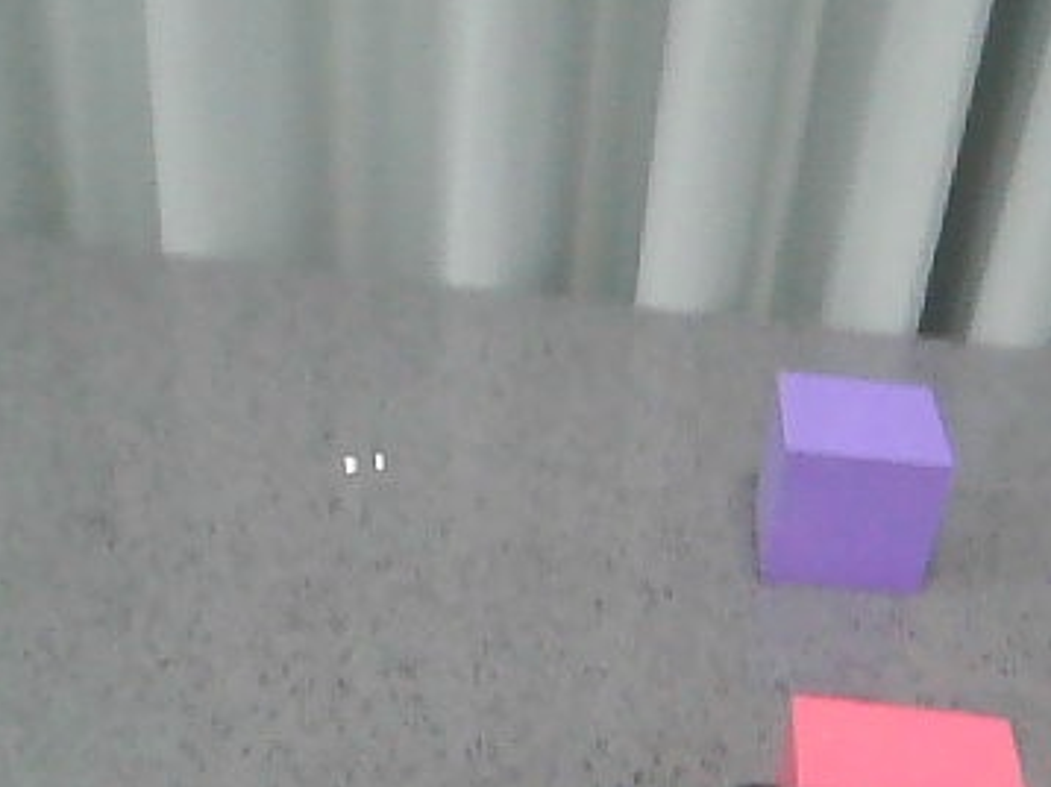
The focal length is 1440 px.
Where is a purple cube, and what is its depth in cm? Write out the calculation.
Location: (855, 471)
Opposite edges: (842, 586), (868, 379)
Span in the image = √((868 - 842)² + (586 - 379)²) = 209 px
Real span ≈ 7.9 cm
Depth = focal length × real span / span in the image = 1440 × 7.9 / 209 = 54.4 cm
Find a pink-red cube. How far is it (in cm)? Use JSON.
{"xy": [926, 785], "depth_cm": 36.4}
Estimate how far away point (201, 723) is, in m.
0.433
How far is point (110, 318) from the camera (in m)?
0.632
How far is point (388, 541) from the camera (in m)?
0.522
